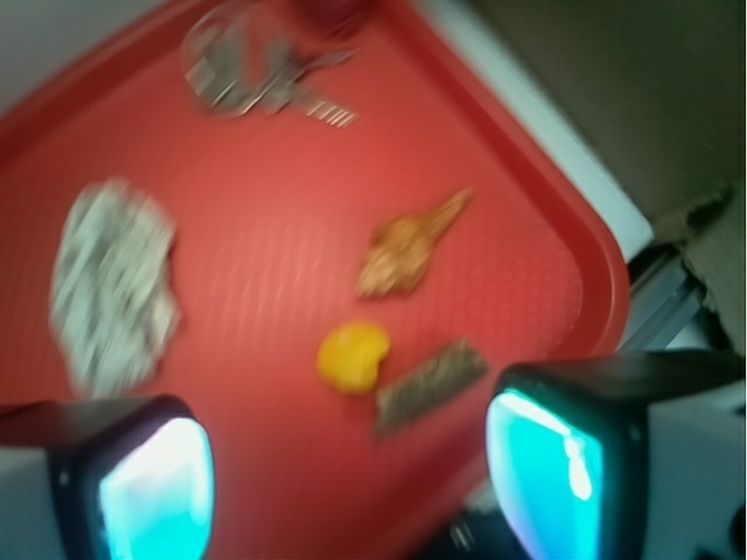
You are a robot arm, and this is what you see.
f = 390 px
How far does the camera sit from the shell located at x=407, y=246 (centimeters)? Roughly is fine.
18 centimeters.

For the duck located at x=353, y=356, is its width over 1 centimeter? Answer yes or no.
Yes.

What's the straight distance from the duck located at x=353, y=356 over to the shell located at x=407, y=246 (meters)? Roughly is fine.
0.06 meters.

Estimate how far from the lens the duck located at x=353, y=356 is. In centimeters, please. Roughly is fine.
17 centimeters.

